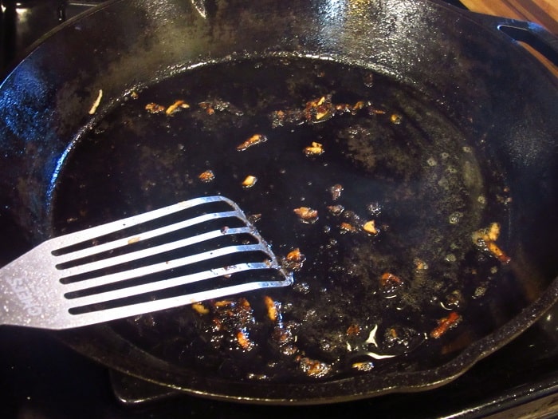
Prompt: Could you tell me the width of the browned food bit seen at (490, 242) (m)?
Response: 0.01 m

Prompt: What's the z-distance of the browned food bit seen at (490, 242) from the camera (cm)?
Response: 36 cm

